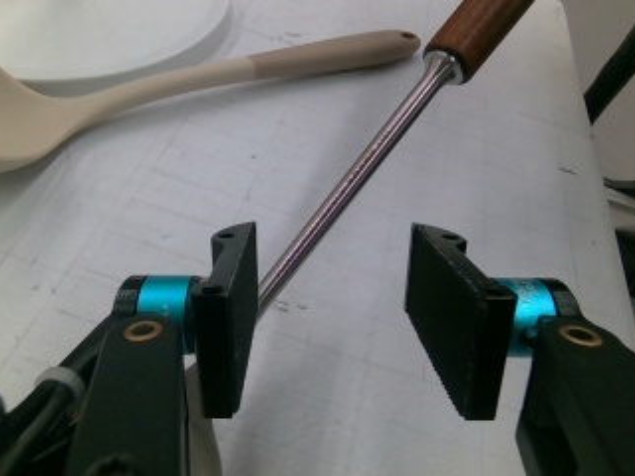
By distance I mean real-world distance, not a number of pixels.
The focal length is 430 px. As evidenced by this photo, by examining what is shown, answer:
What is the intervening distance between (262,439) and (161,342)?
103 millimetres

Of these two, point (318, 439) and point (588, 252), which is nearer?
point (318, 439)

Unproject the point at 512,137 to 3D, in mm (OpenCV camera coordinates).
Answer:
(121, -62, 275)

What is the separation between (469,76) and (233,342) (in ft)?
0.351

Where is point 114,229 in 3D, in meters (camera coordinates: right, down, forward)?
(-0.089, -0.004, 0.183)

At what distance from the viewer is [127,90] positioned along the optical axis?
211 mm

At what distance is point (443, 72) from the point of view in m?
0.129

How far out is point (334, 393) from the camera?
0.163 meters

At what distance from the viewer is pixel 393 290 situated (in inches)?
7.66

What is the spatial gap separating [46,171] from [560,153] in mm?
289

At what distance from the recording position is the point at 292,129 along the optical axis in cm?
23.9

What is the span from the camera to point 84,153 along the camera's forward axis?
0.202m

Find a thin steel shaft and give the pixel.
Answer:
(348, 179)

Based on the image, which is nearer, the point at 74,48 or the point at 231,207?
the point at 231,207

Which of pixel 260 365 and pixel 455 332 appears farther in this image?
pixel 260 365

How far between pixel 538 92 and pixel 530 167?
0.274 feet

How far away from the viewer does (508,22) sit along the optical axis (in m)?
0.131

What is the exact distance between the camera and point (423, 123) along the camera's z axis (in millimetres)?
265
